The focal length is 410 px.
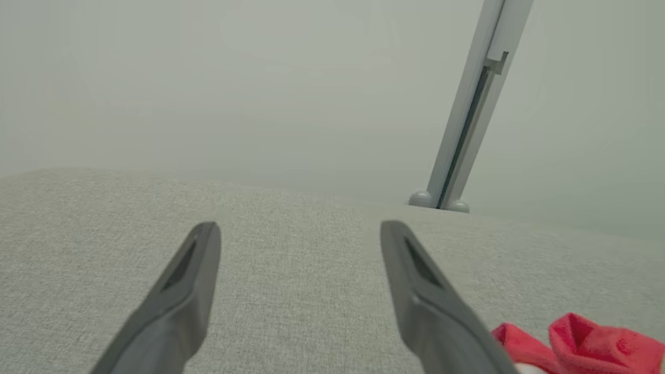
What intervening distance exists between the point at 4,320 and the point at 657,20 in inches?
34.00

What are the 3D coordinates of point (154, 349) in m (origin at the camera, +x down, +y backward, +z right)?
(0.028, -0.067, -0.031)

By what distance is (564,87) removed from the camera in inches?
26.56

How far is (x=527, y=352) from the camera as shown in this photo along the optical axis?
22.2cm

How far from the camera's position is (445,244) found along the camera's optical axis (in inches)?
14.62

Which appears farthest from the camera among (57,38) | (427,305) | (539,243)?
(57,38)

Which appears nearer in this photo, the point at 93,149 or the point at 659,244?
the point at 659,244

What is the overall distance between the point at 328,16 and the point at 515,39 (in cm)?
29.5

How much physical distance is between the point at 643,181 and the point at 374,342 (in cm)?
73.2

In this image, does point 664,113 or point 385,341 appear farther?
point 664,113

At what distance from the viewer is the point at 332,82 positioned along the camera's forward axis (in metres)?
0.690

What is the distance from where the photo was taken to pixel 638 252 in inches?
16.97

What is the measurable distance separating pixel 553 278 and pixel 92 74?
2.439 ft

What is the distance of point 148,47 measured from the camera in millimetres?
664

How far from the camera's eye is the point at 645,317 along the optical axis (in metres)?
0.313

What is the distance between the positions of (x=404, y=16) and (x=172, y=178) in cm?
44.3

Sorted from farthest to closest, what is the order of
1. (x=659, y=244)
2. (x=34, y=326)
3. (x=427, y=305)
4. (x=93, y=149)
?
(x=93, y=149)
(x=659, y=244)
(x=34, y=326)
(x=427, y=305)

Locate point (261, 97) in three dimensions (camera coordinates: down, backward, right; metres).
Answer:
(-0.155, -0.702, -0.122)

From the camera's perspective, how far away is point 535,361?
22.0cm

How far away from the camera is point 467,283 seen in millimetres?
314

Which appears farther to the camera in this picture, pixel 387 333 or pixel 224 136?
pixel 224 136

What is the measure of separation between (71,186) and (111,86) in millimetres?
382

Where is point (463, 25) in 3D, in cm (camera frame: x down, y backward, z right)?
(-25.4, -65.2, 20.7)
